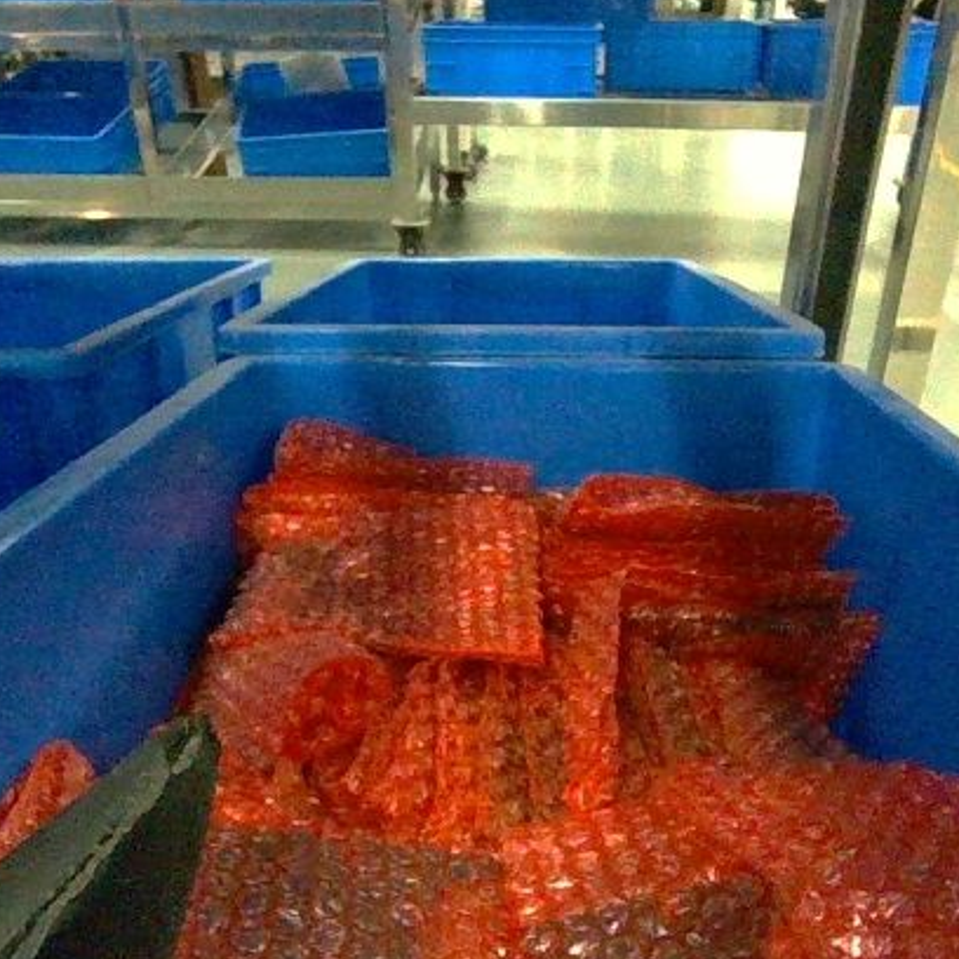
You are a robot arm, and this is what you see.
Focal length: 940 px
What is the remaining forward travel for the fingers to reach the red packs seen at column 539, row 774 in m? 0.157 m
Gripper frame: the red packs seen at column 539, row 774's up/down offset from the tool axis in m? 0.159 m down
